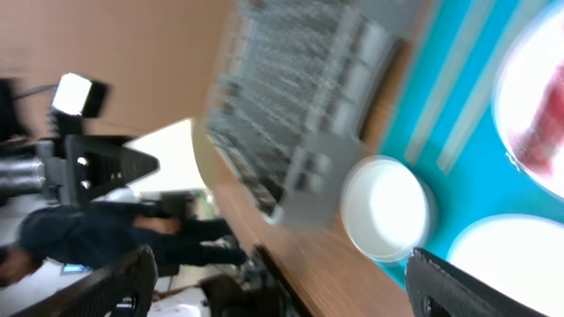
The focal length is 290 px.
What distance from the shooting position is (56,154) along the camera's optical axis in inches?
10.54

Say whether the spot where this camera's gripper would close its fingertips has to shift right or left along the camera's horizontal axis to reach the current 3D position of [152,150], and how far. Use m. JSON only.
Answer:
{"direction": "left", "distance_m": 0.130}

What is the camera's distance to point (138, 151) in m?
0.285

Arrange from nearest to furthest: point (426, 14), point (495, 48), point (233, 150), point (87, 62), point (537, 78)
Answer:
point (537, 78) → point (495, 48) → point (426, 14) → point (233, 150) → point (87, 62)

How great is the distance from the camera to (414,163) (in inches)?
14.20

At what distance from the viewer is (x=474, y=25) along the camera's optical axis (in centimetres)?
32.0

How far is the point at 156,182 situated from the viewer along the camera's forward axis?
28.9 cm

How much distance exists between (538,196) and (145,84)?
2.796 feet

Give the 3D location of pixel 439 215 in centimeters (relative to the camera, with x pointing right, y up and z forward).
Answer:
(18.3, -6.6, 32.5)

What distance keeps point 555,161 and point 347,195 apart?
211mm

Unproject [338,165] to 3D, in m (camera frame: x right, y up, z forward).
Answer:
(0.090, -0.013, 0.434)

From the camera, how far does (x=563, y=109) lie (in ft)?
0.784

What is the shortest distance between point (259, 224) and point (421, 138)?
0.433 meters

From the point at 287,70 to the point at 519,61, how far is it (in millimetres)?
428

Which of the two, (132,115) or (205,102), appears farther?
(205,102)

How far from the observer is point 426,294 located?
0.082 metres

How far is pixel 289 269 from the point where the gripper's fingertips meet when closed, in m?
0.496

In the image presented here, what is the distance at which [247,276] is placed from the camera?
62.2cm

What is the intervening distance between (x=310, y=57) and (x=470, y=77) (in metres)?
0.307

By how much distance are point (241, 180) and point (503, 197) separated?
40.3 cm

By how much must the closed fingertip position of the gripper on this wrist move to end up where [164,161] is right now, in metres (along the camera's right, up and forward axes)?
(-0.115, 0.030, 0.192)

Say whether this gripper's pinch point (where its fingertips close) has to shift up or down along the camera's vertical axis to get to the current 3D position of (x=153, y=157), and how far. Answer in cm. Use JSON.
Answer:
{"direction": "up", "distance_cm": 3.5}

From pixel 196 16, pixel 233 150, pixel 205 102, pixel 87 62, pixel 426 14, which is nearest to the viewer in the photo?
pixel 426 14

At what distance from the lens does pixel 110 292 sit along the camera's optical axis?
71 mm

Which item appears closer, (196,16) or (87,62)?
(87,62)

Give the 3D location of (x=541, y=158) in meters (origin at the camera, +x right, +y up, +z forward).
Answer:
(0.229, -0.001, 0.248)
